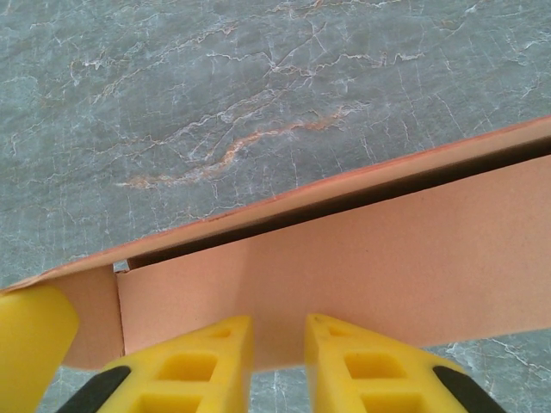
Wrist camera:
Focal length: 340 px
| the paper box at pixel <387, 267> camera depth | 8.5 cm |
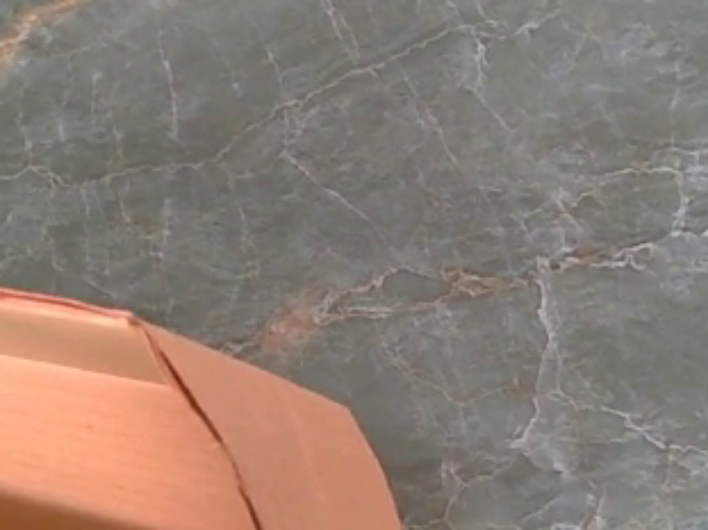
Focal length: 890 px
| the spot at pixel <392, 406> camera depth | 20.8 cm |
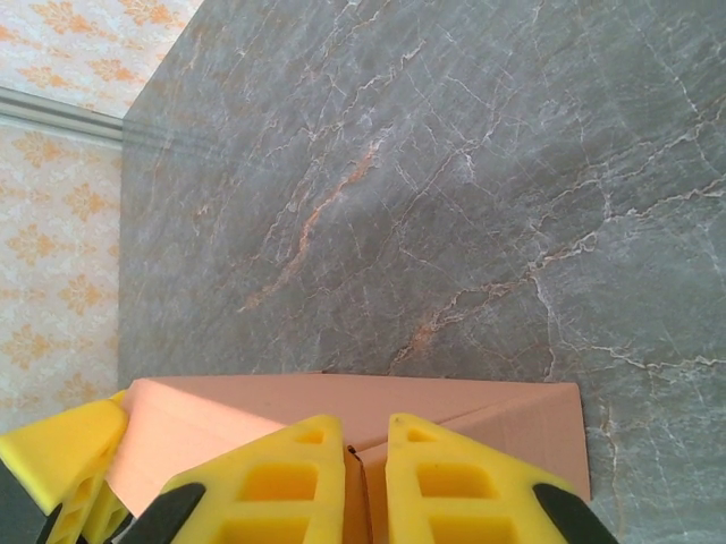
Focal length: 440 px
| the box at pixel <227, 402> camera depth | 13.8 cm |
